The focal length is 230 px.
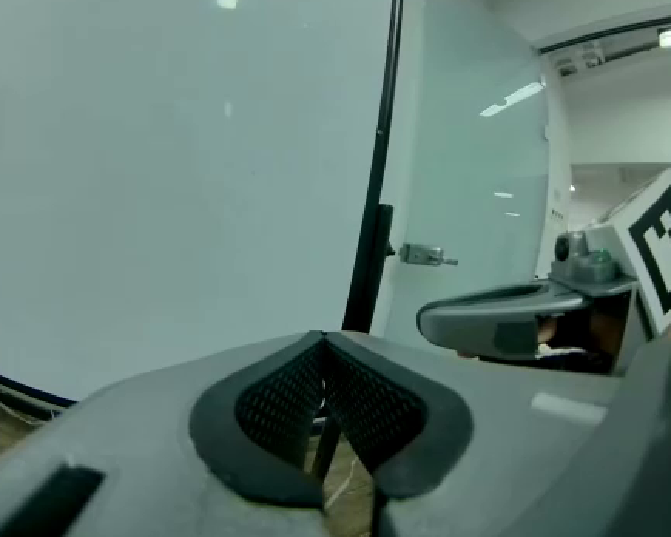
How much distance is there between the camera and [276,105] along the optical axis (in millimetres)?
204

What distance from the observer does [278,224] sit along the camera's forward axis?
0.814 ft

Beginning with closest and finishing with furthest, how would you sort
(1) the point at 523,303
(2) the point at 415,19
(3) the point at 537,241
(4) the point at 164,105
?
(1) the point at 523,303 < (4) the point at 164,105 < (2) the point at 415,19 < (3) the point at 537,241

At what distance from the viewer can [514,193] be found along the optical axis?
93.1 cm

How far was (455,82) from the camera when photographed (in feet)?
2.47

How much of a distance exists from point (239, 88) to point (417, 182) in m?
0.79

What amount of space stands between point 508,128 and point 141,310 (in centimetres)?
140.2

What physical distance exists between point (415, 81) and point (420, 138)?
252mm

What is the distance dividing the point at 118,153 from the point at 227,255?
158 mm

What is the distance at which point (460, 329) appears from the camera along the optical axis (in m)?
0.13

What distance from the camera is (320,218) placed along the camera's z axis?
265 millimetres

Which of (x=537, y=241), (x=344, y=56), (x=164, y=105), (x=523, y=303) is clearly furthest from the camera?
(x=537, y=241)

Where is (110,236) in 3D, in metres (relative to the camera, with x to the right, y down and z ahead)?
(-0.231, -0.021, 0.180)

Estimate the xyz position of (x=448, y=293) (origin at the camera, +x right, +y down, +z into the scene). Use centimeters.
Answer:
(48.8, 12.2, 98.2)

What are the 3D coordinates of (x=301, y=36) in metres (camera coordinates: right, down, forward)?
(-0.037, -0.264, 0.184)

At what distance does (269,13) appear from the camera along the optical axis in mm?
160

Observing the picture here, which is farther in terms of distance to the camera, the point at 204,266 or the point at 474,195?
the point at 474,195

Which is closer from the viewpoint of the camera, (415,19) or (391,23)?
(391,23)

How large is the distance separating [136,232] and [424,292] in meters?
0.97

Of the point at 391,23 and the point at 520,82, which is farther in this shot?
the point at 520,82

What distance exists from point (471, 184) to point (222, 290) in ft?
3.34

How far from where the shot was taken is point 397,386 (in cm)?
7.0

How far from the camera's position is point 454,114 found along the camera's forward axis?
0.79 metres
